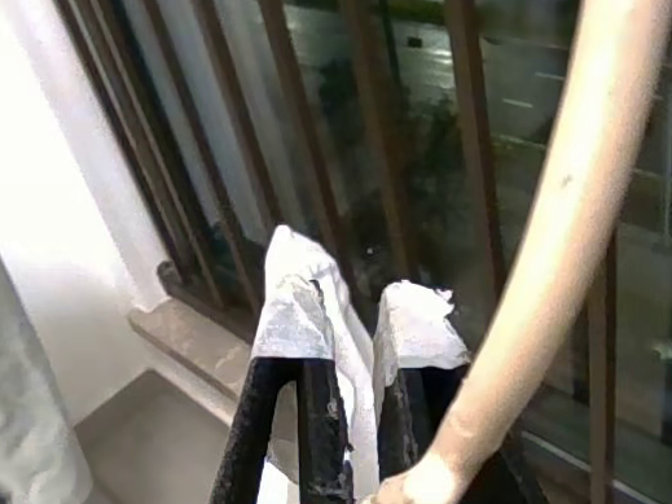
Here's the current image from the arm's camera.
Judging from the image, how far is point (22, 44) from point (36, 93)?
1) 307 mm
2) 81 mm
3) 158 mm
2) 81 mm
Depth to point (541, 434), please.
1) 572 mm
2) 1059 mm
2) 1059 mm
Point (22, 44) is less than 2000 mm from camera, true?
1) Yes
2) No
1) Yes
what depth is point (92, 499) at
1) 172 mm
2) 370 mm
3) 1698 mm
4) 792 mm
3) 1698 mm
